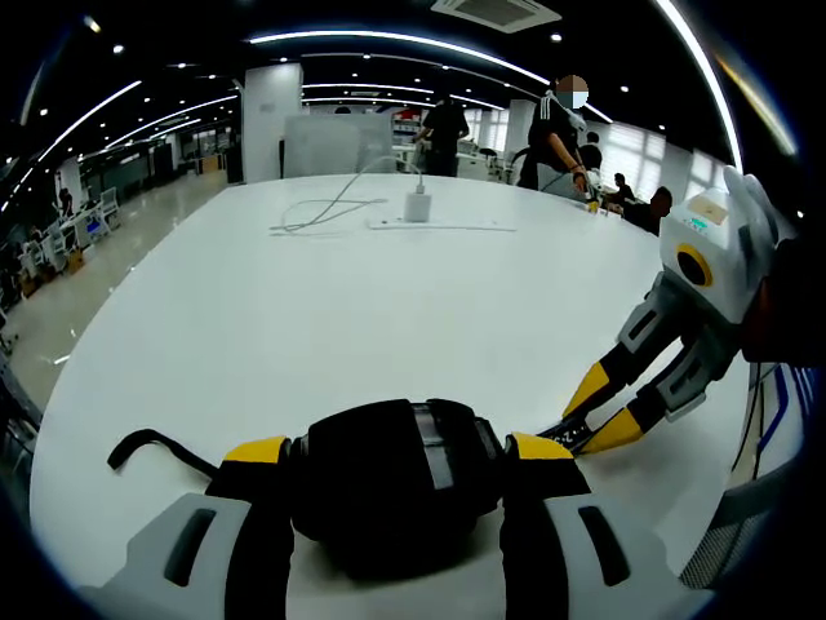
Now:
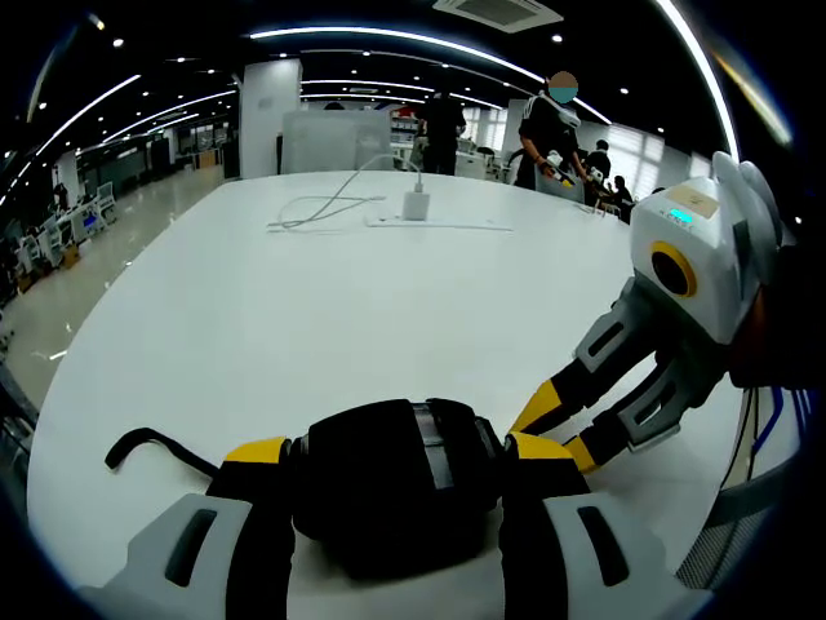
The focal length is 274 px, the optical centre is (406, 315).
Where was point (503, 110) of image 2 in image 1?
[505, 111]
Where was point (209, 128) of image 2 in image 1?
[212, 133]
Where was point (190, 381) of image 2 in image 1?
[193, 383]
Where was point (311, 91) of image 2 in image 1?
[312, 94]
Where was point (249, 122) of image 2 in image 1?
[251, 126]
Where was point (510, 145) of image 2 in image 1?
[512, 145]
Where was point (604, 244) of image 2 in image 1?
[609, 243]
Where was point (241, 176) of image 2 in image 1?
[244, 180]
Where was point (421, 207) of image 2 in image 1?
[423, 208]
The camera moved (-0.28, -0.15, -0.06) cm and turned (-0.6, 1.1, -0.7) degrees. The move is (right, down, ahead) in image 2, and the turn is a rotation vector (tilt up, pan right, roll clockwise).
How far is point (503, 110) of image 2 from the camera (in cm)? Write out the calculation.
Same point in image 1: (505, 111)
Lens distortion: too large to triangulate
Depth ≈ 458.3 cm
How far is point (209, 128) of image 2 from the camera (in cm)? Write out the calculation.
Same point in image 1: (212, 133)
Lens distortion: too large to triangulate
Depth ≈ 298.5 cm
